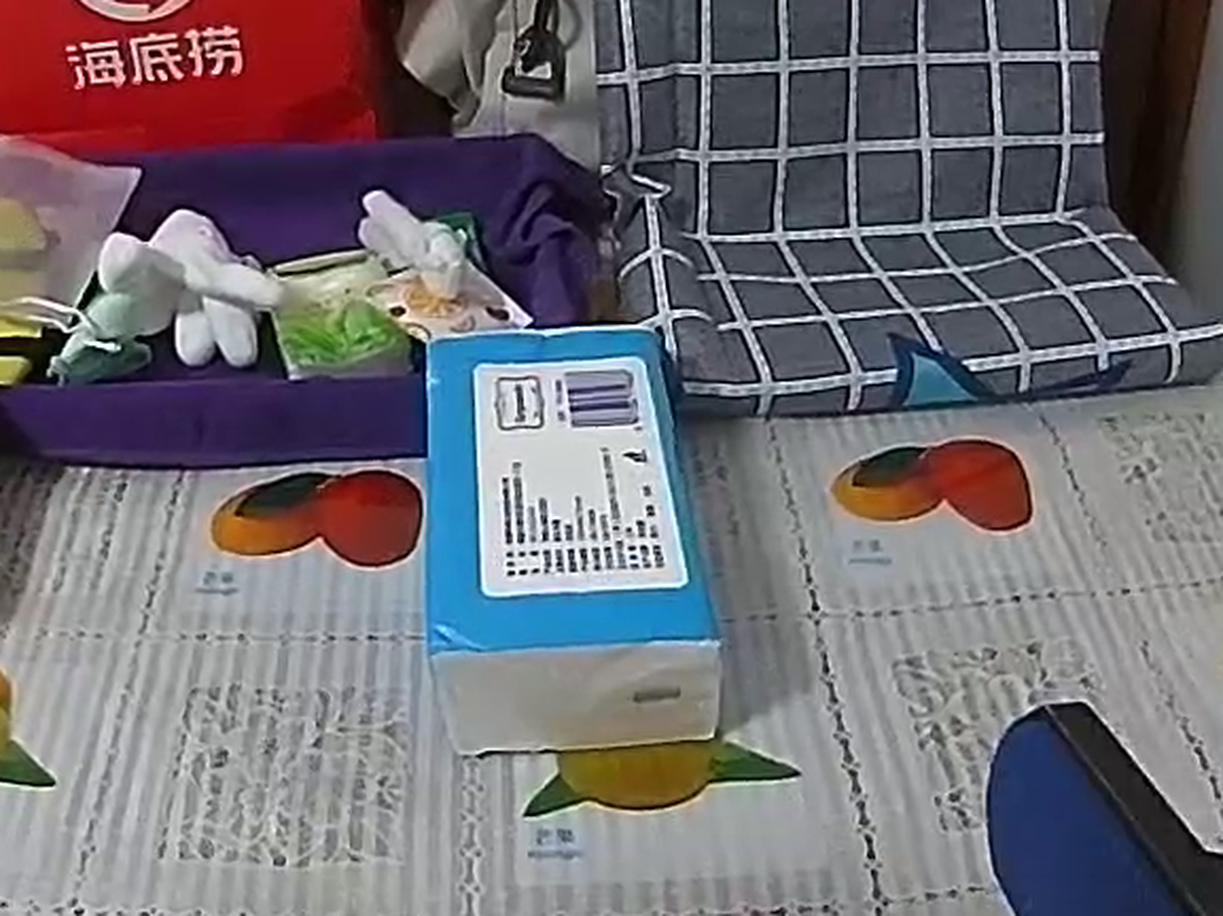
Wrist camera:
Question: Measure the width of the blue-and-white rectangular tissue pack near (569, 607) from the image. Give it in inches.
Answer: The blue-and-white rectangular tissue pack near (569, 607): about 3.4 inches.

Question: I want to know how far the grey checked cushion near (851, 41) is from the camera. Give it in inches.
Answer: Maybe 23.8 inches.

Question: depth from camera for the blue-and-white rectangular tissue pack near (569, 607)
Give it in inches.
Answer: The camera is 15.3 inches from the blue-and-white rectangular tissue pack near (569, 607).

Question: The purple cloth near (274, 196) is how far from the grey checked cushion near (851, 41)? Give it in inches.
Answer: About 12.1 inches.

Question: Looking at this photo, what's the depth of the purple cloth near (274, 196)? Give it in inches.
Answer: 27.2 inches, roughly.

